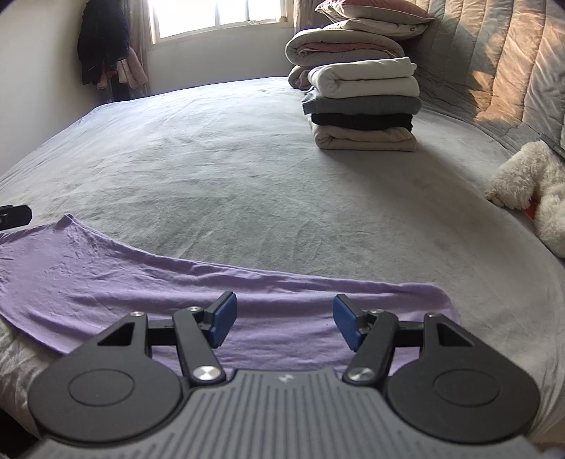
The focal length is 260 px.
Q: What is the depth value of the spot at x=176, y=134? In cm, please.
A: 60.1
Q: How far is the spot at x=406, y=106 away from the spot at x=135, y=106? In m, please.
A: 1.419
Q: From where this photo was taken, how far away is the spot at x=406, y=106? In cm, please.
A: 38.2
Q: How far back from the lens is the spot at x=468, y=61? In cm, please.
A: 55.7
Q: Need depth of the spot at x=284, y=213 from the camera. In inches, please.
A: 11.9
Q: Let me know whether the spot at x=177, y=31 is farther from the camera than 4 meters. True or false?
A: false
